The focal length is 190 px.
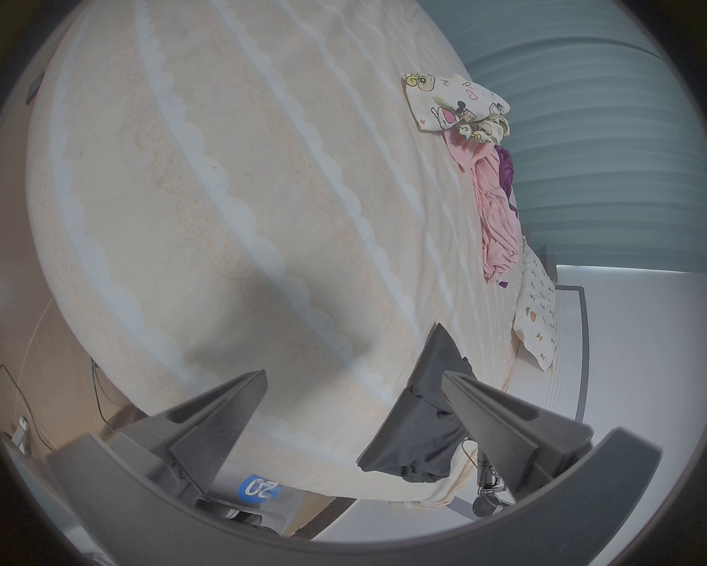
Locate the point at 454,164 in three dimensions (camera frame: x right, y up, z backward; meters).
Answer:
(0.175, 0.204, -0.272)

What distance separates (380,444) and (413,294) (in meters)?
0.171

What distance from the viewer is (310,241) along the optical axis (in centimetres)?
12.5

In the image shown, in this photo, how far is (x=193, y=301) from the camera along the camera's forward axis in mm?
81

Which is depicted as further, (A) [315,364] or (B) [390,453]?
(B) [390,453]

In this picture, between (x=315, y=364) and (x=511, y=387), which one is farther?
(x=511, y=387)

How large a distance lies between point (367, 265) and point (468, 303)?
25.0 cm

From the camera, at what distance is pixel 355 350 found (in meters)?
0.153

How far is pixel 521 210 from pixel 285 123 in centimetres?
175.4

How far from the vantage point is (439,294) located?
23.5cm

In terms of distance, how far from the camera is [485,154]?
291 mm

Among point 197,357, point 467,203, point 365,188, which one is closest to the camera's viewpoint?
point 197,357

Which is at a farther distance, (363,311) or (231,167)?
(363,311)

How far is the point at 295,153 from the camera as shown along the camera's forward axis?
0.371 feet

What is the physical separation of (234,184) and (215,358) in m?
0.099

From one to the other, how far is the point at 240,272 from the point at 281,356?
2.29 inches

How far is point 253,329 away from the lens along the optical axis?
10.2 centimetres

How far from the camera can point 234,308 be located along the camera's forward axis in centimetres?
9.6

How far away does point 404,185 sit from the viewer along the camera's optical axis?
0.183 m

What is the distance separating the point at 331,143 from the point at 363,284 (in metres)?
0.117

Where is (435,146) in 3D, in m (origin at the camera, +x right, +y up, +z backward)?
(0.123, 0.204, -0.233)

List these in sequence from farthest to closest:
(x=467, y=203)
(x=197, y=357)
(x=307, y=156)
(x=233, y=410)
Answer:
(x=467, y=203), (x=307, y=156), (x=197, y=357), (x=233, y=410)

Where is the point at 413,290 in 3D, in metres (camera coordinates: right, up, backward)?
(0.064, -0.008, -0.198)
